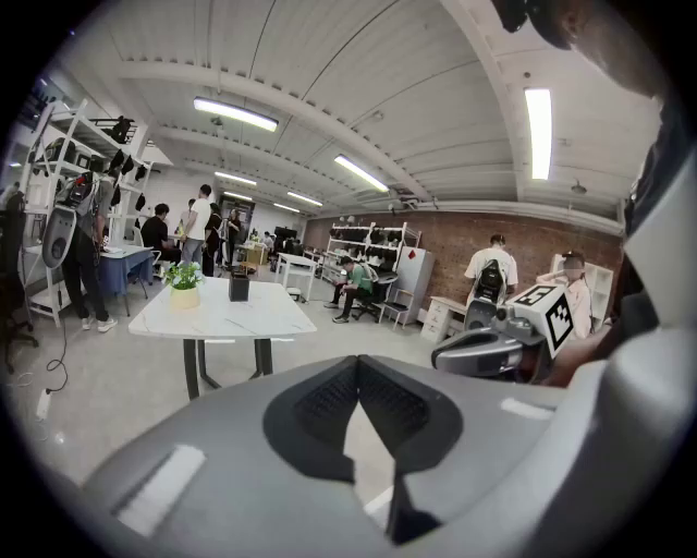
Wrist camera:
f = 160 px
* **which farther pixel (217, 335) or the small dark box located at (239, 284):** the small dark box located at (239, 284)
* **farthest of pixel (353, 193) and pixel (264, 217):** pixel (264, 217)
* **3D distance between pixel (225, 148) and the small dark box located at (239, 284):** 3.9 m
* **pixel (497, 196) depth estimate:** 2.4 m
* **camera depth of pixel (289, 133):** 2.2 m
